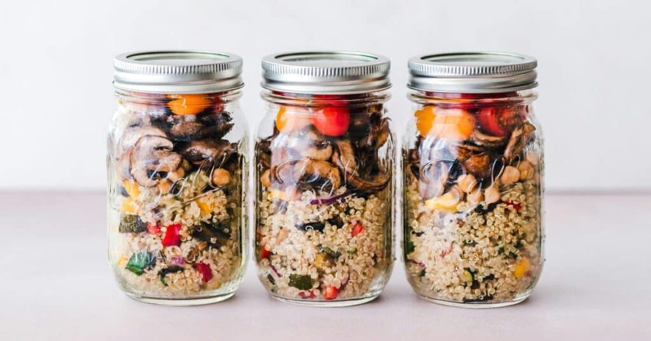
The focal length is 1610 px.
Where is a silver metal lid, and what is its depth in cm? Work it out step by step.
Pixel: (472, 72)
Endpoints: (410, 73), (535, 72)
Span in the image = sqrt((535 - 410)^2 + (73 - 72)^2) = 125 px
Real span: about 7.0 cm
Distance from the camera = focal length * real span / span in the image = 1610 * 7.0 / 125 = 90.2 cm
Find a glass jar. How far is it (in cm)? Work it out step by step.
Pixel: (472, 180)
Endpoints: (472, 53), (472, 305)
Span in the image = 305 - 53 = 252 px
Real span: about 14.2 cm
Distance from the camera = focal length * real span / span in the image = 1610 * 14.2 / 252 = 90.7 cm
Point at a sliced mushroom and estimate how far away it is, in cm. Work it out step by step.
Pixel: (208, 151)
Endpoints: (182, 153), (235, 149)
Span in the image = sqrt((235 - 182)^2 + (153 - 149)^2) = 53 px
Real span: about 3.0 cm
Distance from the camera = focal length * real span / span in the image = 1610 * 3.0 / 53 = 91.1 cm
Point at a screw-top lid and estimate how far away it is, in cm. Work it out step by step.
Pixel: (325, 72)
Endpoints: (263, 72), (388, 72)
Span in the image = 388 - 263 = 125 px
Real span: about 7.0 cm
Distance from the camera = focal length * real span / span in the image = 1610 * 7.0 / 125 = 90.2 cm
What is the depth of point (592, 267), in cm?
101.5
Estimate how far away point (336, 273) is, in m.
0.91
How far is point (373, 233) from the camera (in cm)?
91.2
